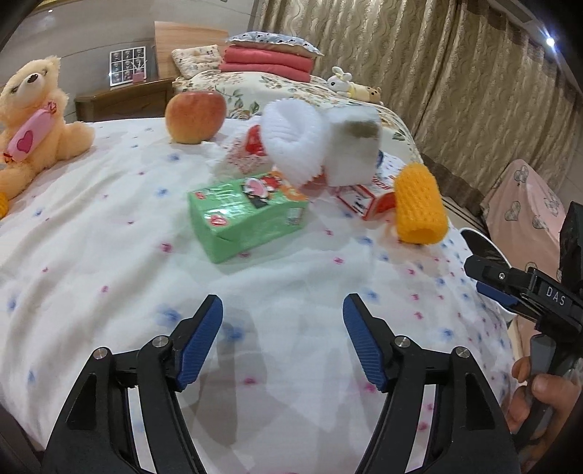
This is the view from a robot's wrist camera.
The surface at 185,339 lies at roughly 7 centimetres from the camera.
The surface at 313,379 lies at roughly 11 centimetres from the camera.
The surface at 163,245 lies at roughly 15 centimetres from the camera.
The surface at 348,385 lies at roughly 11 centimetres from the camera.
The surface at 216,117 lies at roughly 27 centimetres from the camera.
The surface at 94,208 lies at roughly 16 centimetres from the camera.
